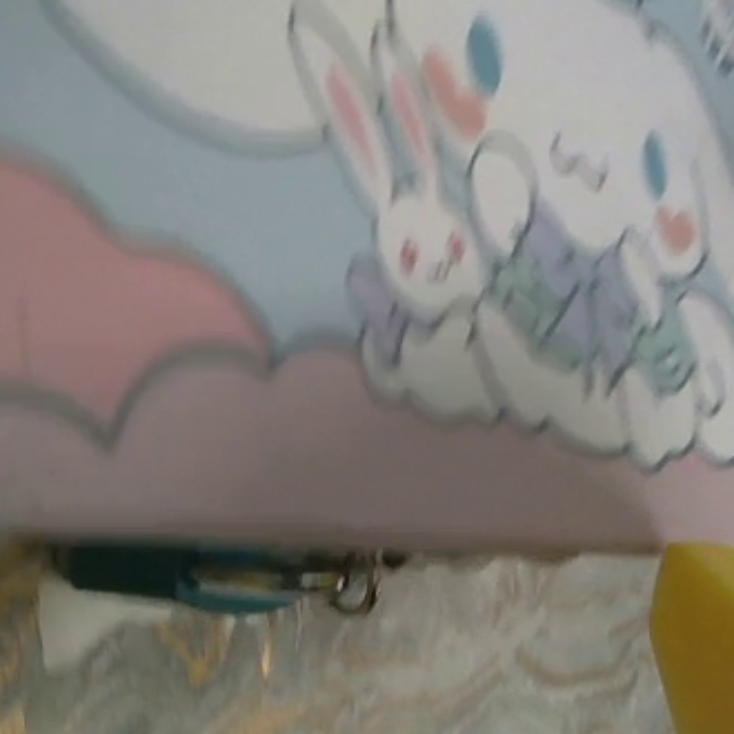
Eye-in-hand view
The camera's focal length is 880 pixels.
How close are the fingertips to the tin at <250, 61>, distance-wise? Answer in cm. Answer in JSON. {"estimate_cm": 5.7}
